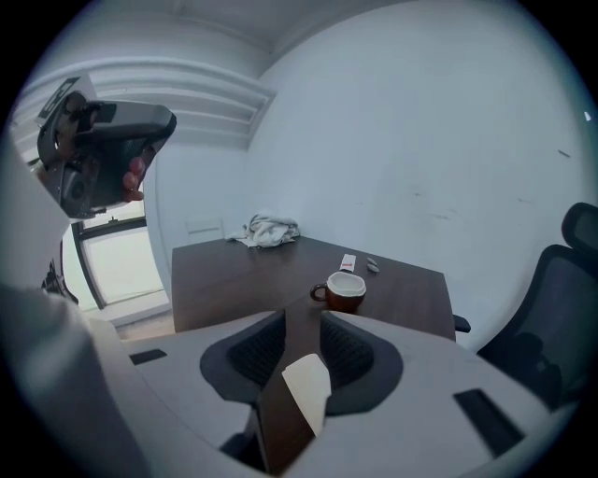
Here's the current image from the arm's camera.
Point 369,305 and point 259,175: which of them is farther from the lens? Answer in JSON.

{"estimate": "point 259,175"}

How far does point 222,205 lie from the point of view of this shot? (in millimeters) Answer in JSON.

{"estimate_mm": 1535}

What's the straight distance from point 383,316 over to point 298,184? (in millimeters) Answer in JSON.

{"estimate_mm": 1012}

